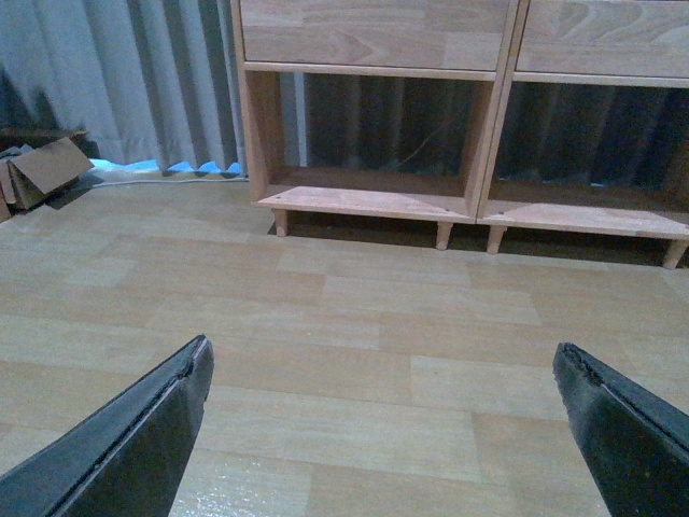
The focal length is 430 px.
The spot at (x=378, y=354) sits 86 cm from the camera.
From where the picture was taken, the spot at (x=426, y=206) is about 120 cm away.
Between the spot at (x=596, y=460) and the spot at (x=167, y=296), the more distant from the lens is the spot at (x=167, y=296).
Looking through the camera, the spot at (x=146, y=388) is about 8 cm away.
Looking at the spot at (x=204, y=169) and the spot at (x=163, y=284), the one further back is the spot at (x=204, y=169).
